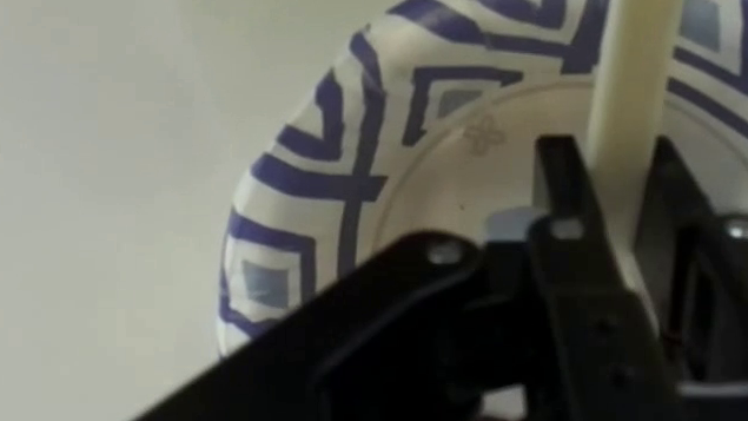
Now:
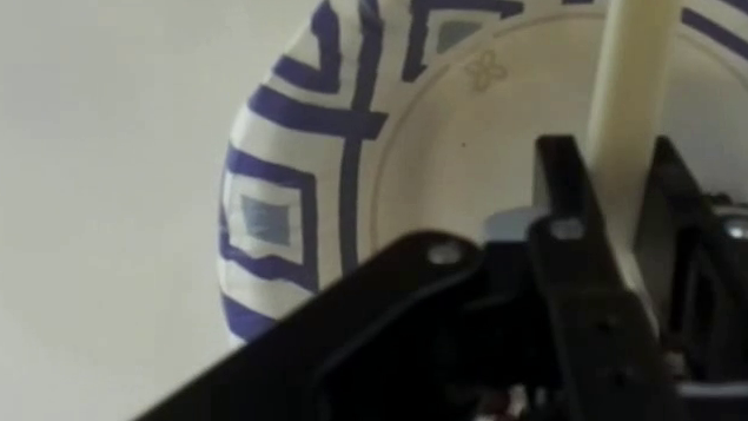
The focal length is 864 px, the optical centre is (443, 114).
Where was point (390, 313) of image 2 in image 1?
on the gripper
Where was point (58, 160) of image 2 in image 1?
[29, 292]
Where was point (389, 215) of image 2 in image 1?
hidden
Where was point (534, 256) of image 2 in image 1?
on the gripper
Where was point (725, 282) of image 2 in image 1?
on the gripper
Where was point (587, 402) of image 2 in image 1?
on the gripper
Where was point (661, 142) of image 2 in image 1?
on the gripper
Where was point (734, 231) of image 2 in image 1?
on the gripper
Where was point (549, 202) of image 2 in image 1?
on the gripper
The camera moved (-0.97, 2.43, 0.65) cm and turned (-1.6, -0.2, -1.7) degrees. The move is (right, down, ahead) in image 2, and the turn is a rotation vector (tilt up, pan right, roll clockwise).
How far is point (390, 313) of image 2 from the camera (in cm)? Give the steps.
In image 1: it moves with the camera, so can't triangulate
Depth ≈ 10.7 cm
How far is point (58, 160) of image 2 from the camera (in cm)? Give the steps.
In image 1: (29, 292)
Lens distortion: small
With the camera's turn undone = (29, 292) rotated by (1.6, 0.2, 1.7) degrees = (30, 255)
Parallax in y = 255 − 160 = 95 px
Pixels from centre = 255 − 114 = 141 px
Depth = (focal length × move down − pixels from centre × move ahead) / parallax = (864 × 2.43 − 141 × 0.65) / 95 = (2099.52 − 91.65) / 95 = 2007.87 / 95 = 21.1 cm
